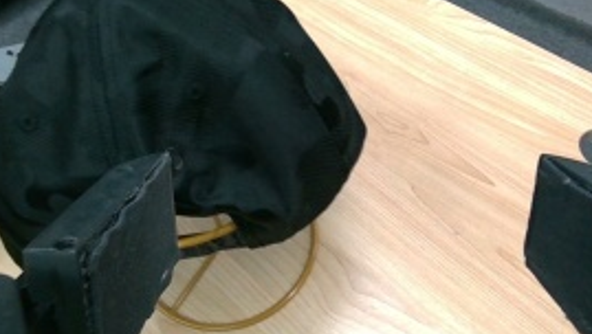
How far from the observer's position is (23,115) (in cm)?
20.4

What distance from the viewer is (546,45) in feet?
4.333

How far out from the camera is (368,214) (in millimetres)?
432

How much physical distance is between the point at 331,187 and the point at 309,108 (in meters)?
0.047

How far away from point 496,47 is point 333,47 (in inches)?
7.23

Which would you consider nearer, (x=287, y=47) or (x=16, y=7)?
(x=287, y=47)

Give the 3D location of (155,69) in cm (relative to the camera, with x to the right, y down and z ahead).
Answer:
(-5.9, -4.1, 20.0)

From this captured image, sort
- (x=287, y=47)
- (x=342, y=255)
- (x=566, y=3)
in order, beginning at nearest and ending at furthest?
(x=287, y=47) < (x=342, y=255) < (x=566, y=3)

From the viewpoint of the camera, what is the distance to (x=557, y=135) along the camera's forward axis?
0.462 m

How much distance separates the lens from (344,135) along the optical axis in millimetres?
252

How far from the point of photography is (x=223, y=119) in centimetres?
21.0

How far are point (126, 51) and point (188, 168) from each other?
5.5 cm

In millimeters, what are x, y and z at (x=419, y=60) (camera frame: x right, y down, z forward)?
(137, -119, 523)

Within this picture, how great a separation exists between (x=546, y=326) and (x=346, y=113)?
256 millimetres

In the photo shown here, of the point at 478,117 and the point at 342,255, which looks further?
the point at 478,117

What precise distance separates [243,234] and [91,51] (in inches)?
4.22

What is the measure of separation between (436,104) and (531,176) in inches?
4.57

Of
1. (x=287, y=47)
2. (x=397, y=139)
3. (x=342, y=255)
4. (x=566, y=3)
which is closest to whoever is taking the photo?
(x=287, y=47)

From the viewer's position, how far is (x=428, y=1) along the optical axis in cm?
57.2

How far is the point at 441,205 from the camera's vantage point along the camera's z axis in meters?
0.431

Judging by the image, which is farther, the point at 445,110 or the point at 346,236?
the point at 445,110

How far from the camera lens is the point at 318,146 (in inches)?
9.10

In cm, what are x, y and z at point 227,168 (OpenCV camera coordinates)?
(-3.0, 0.0, 21.6)
